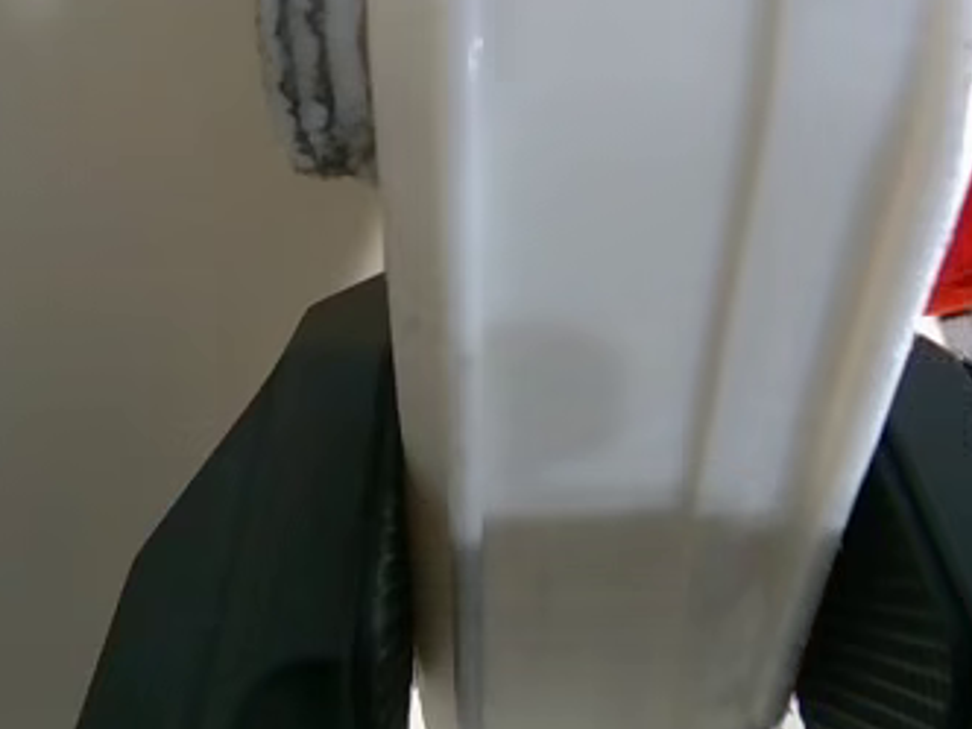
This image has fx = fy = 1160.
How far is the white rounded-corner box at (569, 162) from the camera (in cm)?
6.2
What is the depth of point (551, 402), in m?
0.06
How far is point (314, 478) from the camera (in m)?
0.07
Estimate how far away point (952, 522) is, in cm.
6.2
